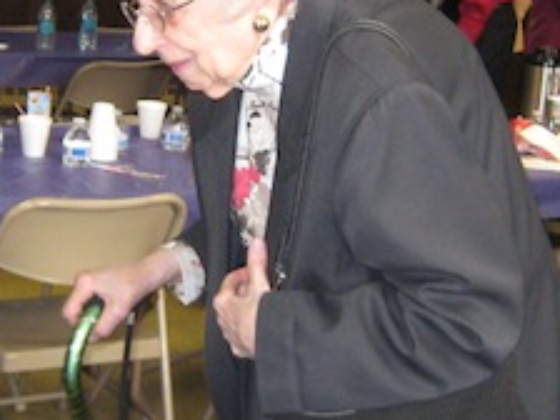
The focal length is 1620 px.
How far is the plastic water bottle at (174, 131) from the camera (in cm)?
468.6
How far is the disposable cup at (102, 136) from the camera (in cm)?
442.2
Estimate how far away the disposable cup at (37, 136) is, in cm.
439.5
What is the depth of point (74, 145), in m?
4.395
